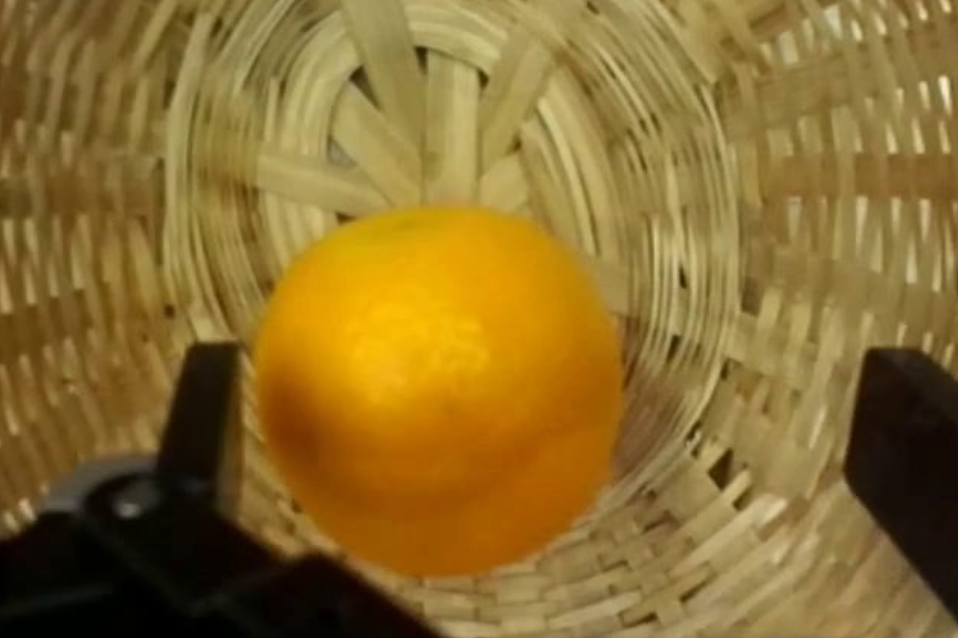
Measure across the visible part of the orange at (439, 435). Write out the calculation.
Physical size ≈ 5.5 cm
Endpoints: (425, 208), (449, 578)
Apparent size = sqrt((449 - 425)^2 + (578 - 208)^2) = 371 px
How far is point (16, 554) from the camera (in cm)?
11.1
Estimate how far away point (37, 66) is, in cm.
17.8
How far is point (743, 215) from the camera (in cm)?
18.9
